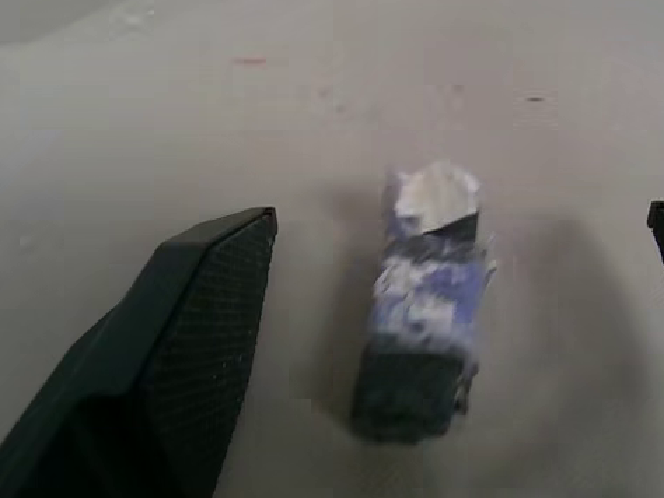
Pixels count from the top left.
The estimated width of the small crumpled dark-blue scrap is 1.6 centimetres.
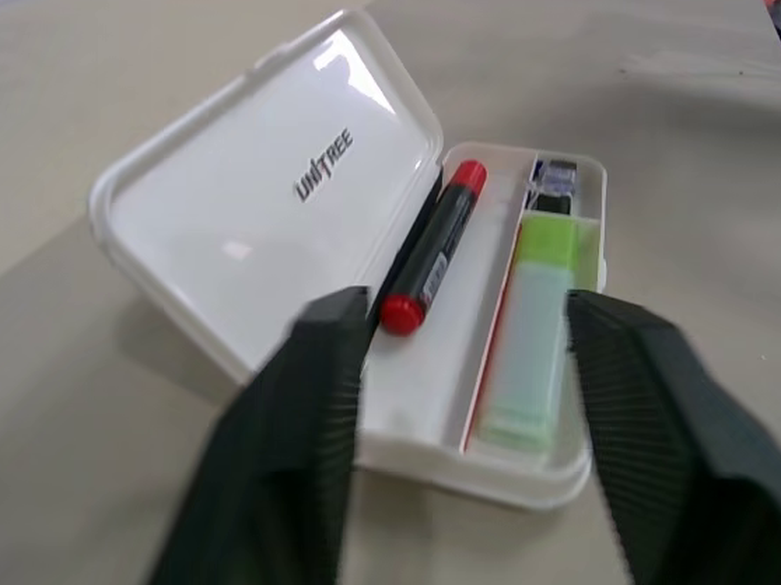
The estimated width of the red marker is 1.7 centimetres.
